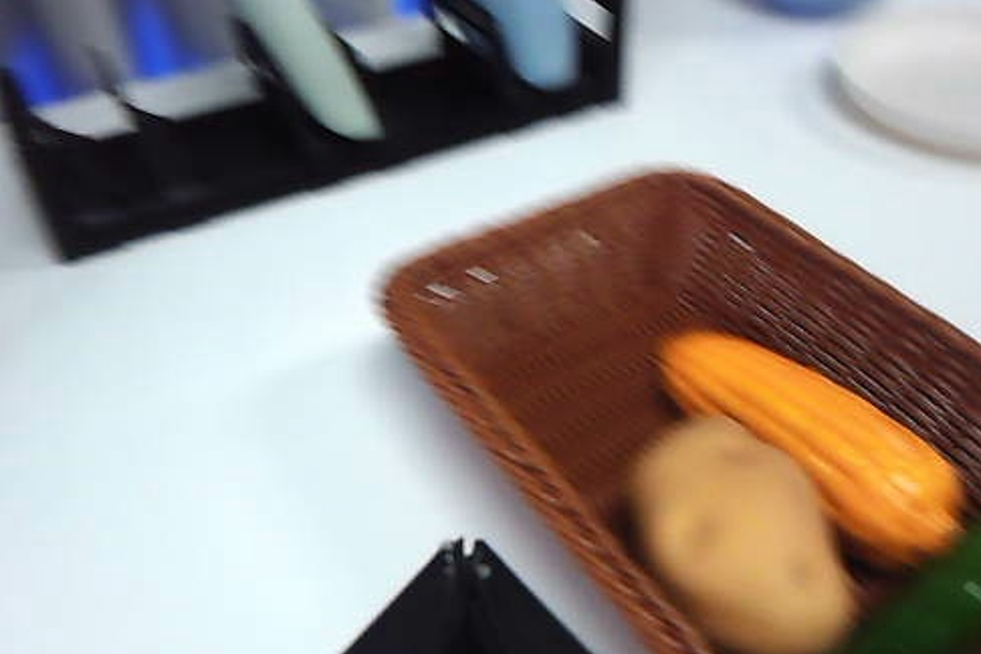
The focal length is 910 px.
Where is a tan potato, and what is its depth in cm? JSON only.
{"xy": [739, 546], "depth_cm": 29.5}
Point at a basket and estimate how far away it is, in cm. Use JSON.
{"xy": [533, 319], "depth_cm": 46.8}
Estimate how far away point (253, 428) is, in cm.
44.6
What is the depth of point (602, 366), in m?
0.46
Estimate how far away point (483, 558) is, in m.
0.12
